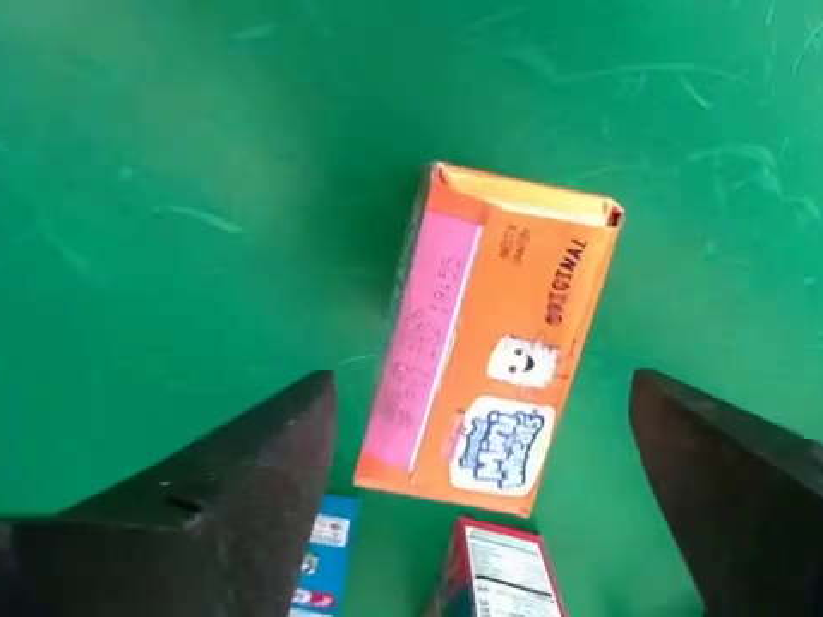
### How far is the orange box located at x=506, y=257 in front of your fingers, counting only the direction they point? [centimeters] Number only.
1

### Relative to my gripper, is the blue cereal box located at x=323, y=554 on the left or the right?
left

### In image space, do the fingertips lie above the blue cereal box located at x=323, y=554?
yes

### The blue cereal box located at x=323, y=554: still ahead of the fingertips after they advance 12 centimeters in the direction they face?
no

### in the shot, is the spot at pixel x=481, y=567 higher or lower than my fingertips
lower

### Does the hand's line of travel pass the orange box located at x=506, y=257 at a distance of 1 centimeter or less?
no

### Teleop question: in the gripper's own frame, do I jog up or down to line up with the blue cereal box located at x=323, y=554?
down

